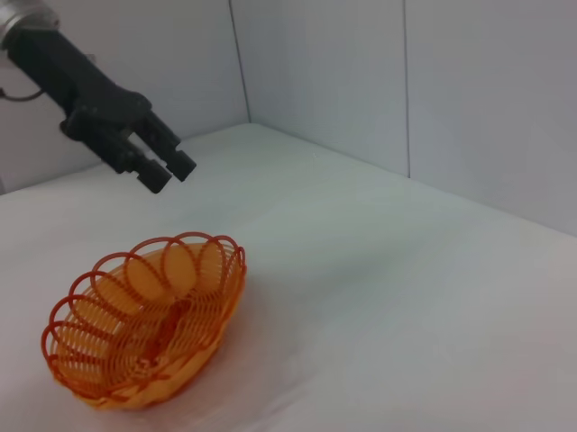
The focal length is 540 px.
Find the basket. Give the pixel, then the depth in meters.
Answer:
[145,320], 0.414 meters

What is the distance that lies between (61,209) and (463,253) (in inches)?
19.08

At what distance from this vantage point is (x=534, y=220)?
501 mm

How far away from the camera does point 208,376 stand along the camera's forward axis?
37.1cm

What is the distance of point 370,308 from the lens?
1.366 feet

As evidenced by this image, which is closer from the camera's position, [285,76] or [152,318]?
[152,318]

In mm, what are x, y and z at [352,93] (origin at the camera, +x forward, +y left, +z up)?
(661, -71, 150)

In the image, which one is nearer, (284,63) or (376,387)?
(376,387)

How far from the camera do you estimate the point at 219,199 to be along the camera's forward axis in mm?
648

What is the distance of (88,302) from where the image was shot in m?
0.404

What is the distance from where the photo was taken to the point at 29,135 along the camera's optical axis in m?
0.755

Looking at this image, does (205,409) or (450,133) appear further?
(450,133)

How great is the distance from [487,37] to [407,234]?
0.185m

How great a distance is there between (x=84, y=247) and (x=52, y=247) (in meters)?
0.038

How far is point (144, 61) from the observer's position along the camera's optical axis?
31.86 inches

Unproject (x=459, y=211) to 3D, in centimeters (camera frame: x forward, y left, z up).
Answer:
(54.0, -16.2, 0.5)

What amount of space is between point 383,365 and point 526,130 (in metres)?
0.250

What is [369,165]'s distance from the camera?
68.5 centimetres
